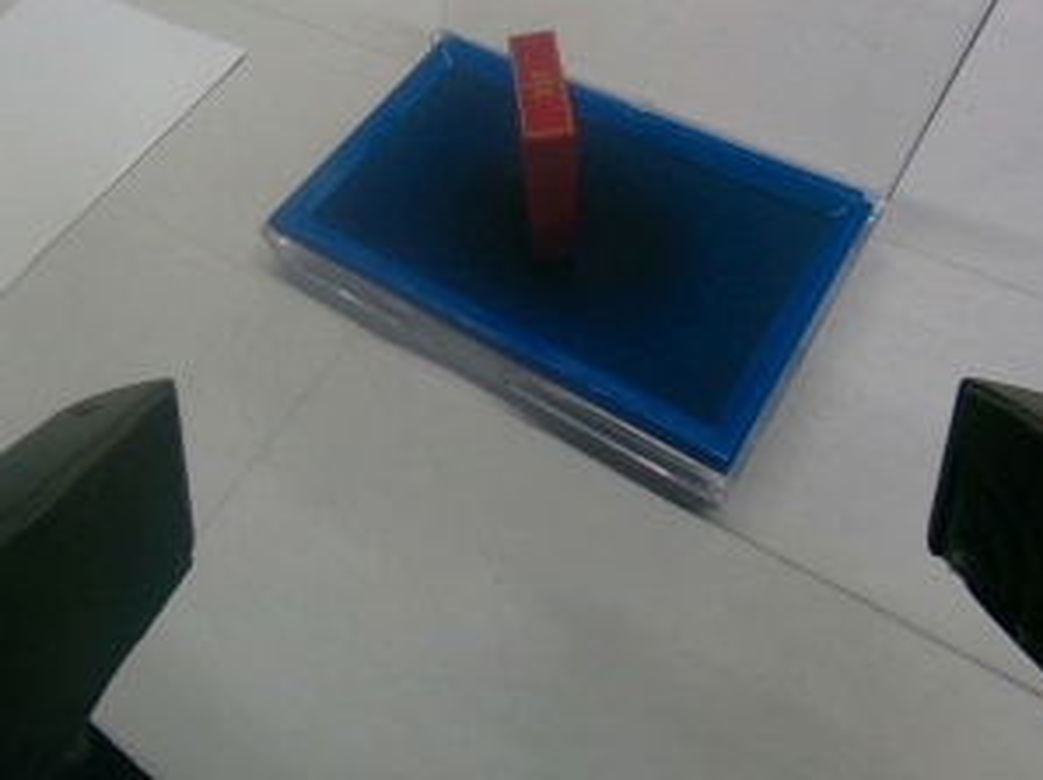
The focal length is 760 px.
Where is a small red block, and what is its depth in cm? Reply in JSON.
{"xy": [544, 141], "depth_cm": 15.2}
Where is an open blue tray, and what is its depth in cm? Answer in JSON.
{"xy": [659, 337], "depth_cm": 17.5}
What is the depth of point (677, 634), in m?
0.158
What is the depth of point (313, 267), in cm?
20.6
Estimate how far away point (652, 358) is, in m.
0.172
